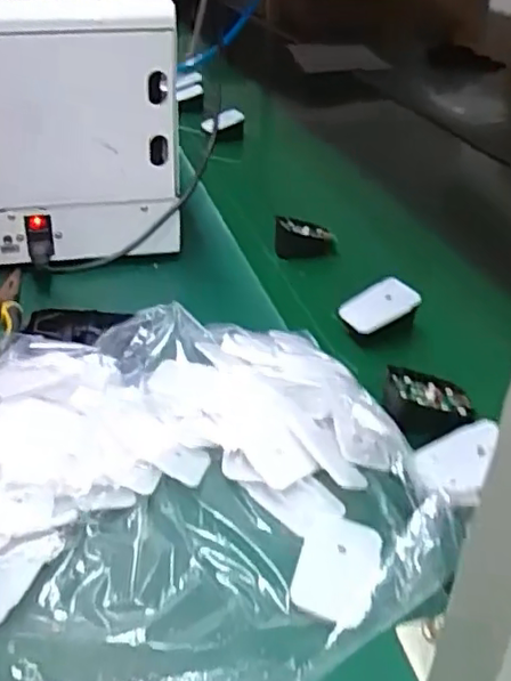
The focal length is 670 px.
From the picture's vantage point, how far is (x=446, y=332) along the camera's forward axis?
1.105 meters

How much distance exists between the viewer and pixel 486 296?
1089 mm

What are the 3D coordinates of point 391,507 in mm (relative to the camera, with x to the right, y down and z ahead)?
(92, 112, 498)

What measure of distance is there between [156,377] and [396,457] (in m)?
0.184

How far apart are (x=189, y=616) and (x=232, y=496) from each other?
91 millimetres

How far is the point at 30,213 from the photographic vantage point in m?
0.670

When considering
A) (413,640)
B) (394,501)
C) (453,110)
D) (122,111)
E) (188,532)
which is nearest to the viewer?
(413,640)

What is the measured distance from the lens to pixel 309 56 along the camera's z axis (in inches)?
66.24

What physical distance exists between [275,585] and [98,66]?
1.524 feet

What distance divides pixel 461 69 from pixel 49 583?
1560 mm

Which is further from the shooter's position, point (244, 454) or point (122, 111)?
point (122, 111)

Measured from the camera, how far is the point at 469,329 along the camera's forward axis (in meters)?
1.093

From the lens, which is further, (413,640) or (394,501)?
(394,501)

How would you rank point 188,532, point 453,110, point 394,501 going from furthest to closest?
point 453,110 > point 394,501 > point 188,532

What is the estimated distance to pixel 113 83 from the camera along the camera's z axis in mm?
612

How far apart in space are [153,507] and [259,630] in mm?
104

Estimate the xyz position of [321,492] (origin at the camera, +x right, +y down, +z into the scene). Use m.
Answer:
(0.044, 0.102, 0.491)

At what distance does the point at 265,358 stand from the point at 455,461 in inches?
6.09

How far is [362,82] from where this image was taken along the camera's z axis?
160.1cm

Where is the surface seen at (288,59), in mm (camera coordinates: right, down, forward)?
(85, -717, 1654)

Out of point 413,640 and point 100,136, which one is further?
point 100,136

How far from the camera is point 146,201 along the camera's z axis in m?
0.690

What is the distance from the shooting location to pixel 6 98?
0.599 m
